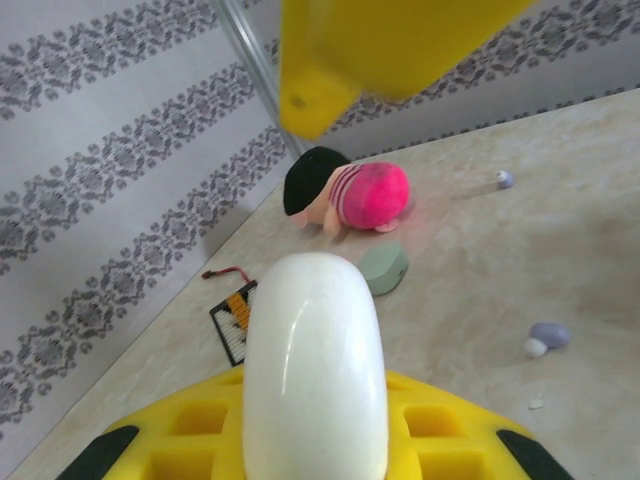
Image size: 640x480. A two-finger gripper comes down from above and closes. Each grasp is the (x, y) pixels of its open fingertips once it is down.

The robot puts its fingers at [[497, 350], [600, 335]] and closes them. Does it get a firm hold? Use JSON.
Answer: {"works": true}

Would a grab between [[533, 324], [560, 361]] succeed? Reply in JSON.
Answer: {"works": true}

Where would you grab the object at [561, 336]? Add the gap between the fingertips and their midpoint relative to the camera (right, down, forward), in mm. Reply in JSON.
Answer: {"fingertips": [[530, 323], [560, 363]], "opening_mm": 38, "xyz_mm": [152, 65, 256]}

